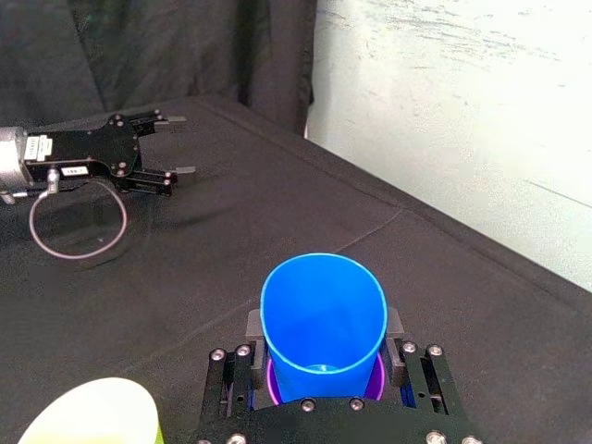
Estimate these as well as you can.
[request] Find the depth of the point at column 495, row 28. [centimetres] Leave out the unit.
[reply] 57.4
[request] Find the depth of the point at column 17, row 47. [centimetres] Leave out the unit.
[reply] 60.3
[request] Find the depth of the point at column 240, row 36. [centimetres] Leave out the unit.
[reply] 79.3
[request] Find the depth of the point at column 529, row 71. [centimetres] Leave out the unit.
[reply] 55.6
[request] Find the depth of the point at column 354, row 188. [centimetres] Leave out the unit.
[reply] 50.7
[request] Find the depth of the point at column 393, row 317. [centimetres] Leave out the unit.
[reply] 17.3
[request] Say how far the point at column 393, row 317 is from the point at column 17, row 47. [centimetres] Leave out the unit.
[reply] 75.4
[request] Depth reading at the point at column 45, row 265? [centimetres] Leave out the unit.
[reply] 38.1
